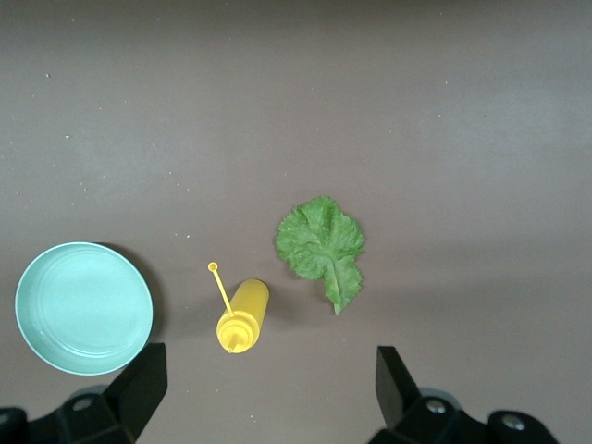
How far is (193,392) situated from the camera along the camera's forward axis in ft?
1.81

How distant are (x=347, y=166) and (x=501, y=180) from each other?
22.5 cm

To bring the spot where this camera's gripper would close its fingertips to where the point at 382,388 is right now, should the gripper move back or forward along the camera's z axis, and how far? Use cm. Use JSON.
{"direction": "back", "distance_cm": 2.7}

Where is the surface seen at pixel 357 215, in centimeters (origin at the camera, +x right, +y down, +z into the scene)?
(8.6, -1.2, 52.3)

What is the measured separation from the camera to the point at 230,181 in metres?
0.52

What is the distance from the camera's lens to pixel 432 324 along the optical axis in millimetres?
538

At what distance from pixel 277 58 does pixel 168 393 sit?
0.53 m

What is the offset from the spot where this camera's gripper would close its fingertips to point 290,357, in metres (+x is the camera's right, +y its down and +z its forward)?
(-0.001, 0.145, 0.381)

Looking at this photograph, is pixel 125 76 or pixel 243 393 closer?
pixel 125 76

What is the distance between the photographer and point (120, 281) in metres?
0.53

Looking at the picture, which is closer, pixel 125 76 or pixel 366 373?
pixel 125 76

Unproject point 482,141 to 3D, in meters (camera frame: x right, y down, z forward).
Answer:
(0.263, -0.118, 0.510)

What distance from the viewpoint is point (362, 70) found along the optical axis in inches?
19.73

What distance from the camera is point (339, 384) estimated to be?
0.55 m

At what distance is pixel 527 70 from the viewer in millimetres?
500

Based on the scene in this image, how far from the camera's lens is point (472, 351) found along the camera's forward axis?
1.776ft

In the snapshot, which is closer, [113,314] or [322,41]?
[322,41]

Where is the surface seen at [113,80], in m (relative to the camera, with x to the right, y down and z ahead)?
(-0.263, -0.204, 0.505)

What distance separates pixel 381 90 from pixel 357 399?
463 millimetres

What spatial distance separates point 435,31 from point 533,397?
1.855 ft

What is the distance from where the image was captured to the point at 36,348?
52.1 cm

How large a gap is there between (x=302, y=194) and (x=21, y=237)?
16.71 inches

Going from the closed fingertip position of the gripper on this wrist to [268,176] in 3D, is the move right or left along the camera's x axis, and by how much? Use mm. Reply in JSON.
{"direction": "left", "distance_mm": 32}

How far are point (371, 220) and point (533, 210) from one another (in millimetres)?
238

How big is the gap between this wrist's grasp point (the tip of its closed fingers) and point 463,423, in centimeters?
8.5
